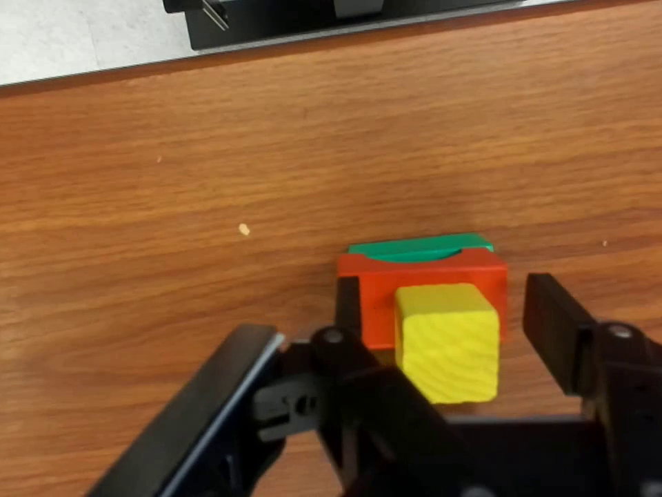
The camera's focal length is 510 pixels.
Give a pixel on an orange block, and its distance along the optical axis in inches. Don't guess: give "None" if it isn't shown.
[379, 304], 6.9 inches

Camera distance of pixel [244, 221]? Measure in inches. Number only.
9.2

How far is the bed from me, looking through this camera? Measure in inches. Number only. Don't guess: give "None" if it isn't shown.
None

